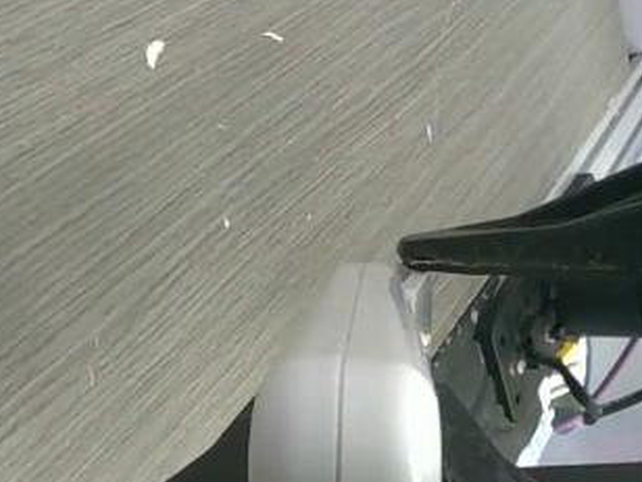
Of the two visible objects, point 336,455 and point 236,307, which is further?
point 236,307

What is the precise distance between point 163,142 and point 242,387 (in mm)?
91

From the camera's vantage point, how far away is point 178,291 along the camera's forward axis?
0.300 m

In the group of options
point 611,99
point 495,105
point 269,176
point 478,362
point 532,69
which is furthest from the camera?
point 611,99

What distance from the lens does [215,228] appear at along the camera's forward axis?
315 mm

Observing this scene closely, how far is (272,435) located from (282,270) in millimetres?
265

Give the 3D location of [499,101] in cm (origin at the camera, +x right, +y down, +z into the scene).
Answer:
(10.3, -8.0, 51.4)

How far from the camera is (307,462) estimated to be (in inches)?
3.04

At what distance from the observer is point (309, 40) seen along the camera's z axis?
1.197ft

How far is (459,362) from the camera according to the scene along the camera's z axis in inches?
18.09

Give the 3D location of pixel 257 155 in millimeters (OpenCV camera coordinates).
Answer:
(-23, -31, 335)

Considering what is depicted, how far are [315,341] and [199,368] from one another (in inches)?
8.63

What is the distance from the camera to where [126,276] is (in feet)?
0.921

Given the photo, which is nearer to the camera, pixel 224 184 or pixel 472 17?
pixel 224 184

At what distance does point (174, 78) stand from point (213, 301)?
0.076 metres

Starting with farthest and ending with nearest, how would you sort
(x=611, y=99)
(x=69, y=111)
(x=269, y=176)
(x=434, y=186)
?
(x=611, y=99), (x=434, y=186), (x=269, y=176), (x=69, y=111)

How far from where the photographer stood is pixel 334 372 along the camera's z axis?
0.083m

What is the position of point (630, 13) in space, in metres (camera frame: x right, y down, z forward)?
(0.260, -0.190, 0.748)

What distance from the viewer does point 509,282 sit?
50.5 cm

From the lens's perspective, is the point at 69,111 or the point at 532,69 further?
the point at 532,69

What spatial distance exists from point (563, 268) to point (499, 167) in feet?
1.151

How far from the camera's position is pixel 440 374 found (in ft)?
1.448

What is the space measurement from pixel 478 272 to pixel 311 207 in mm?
185
